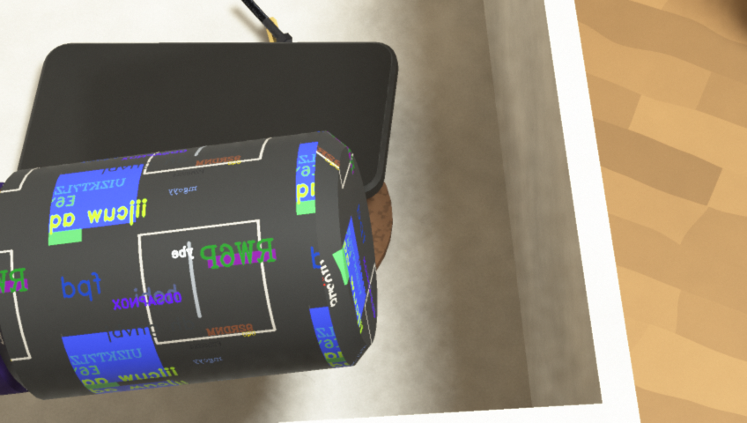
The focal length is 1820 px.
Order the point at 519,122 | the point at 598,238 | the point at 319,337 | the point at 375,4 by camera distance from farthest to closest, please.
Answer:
the point at 375,4 > the point at 519,122 > the point at 319,337 > the point at 598,238

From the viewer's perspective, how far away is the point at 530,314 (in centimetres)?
66.2

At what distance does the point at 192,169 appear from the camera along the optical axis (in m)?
0.567

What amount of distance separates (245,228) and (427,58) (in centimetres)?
23.7

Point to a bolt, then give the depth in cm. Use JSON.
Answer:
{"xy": [267, 22], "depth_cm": 76.3}

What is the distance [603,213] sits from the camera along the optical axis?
1.712ft

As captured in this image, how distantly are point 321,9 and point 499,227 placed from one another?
13.5 cm

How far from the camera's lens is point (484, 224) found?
72.1 cm

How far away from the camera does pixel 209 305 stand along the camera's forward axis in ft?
1.815

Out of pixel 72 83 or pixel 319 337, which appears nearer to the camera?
pixel 319 337

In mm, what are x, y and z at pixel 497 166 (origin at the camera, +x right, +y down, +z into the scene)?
(50, -18, 736)

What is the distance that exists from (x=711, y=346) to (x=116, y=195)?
25.0 cm

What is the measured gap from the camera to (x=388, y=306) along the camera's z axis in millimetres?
700

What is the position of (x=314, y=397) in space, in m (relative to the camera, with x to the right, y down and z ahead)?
(-0.022, 0.069, 0.679)

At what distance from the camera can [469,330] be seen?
69.4 cm

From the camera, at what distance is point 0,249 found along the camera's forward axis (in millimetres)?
563

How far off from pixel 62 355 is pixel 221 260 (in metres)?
0.061

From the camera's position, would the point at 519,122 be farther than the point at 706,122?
No
